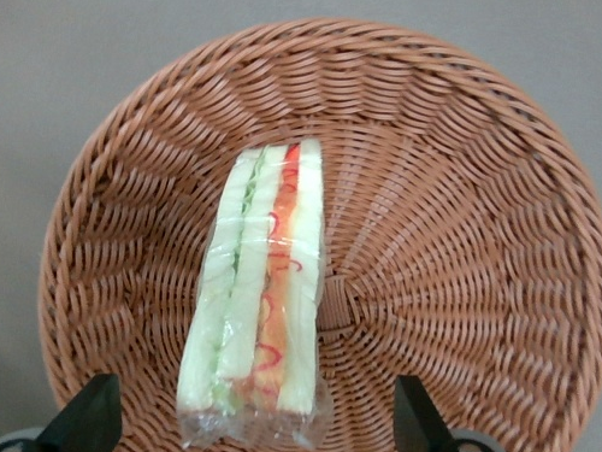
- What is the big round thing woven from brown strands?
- A wicker basket
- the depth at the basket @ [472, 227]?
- 27.2 centimetres
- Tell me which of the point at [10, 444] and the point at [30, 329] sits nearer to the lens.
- the point at [10, 444]
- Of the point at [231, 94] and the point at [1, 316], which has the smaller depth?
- the point at [231, 94]
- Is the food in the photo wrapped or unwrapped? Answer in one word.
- Wrapped
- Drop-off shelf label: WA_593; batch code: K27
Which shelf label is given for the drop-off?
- WA_593
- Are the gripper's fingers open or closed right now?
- They are open
